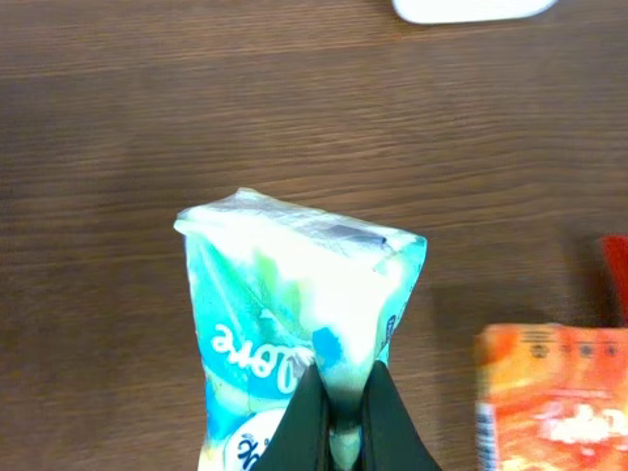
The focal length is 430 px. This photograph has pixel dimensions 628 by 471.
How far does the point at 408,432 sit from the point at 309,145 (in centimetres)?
16.4

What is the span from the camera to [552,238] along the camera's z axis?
183 mm

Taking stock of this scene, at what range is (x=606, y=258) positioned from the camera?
0.583 ft

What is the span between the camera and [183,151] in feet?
0.701

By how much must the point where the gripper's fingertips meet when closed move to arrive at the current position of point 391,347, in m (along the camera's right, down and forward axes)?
(0.025, 0.012, 0.078)

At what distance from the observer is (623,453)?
12.5 cm

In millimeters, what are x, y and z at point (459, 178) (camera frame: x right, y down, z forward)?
(69, -27, 197)

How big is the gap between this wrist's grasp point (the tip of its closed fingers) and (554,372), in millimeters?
86

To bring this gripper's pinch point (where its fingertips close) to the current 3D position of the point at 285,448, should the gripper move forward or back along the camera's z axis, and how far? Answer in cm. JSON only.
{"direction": "back", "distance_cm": 3.4}

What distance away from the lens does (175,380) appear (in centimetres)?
17.7

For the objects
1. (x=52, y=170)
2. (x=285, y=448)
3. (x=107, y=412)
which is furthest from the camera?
(x=52, y=170)

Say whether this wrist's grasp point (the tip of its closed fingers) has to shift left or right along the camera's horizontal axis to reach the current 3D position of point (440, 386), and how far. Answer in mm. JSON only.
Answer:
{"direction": "right", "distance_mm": 44}

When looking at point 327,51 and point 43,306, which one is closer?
point 43,306

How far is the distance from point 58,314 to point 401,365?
0.147 meters

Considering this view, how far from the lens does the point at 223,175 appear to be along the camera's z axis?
0.679 feet

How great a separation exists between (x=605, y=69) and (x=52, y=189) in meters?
0.285

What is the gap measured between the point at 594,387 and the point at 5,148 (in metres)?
0.278

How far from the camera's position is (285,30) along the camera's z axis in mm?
235

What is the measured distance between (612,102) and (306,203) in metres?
0.165

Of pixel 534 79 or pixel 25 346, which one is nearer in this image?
pixel 25 346

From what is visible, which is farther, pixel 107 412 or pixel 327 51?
pixel 327 51

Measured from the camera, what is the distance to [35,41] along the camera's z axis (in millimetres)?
245

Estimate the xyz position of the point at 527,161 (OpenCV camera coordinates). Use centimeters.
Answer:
(10.3, -3.6, 19.7)

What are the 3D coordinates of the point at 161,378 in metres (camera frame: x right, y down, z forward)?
(-0.061, 0.058, 0.178)

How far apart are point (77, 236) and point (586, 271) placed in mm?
229

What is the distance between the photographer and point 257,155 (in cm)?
21.0

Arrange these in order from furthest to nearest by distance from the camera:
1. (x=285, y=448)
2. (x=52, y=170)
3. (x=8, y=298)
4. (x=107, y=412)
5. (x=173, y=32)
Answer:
(x=173, y=32), (x=52, y=170), (x=8, y=298), (x=107, y=412), (x=285, y=448)
